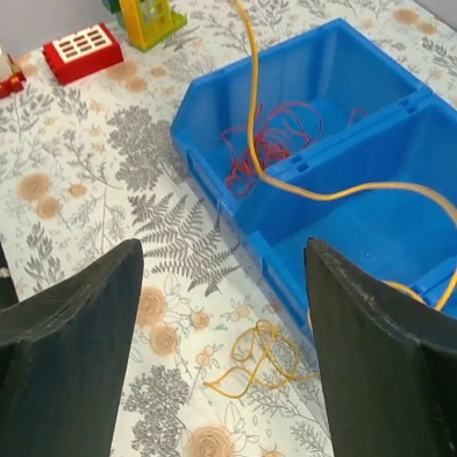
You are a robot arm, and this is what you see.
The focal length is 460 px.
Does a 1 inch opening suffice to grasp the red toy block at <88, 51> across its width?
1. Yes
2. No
2
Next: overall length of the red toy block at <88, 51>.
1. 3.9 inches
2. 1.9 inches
1
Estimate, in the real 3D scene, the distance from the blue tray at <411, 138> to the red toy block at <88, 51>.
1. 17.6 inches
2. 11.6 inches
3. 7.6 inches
1
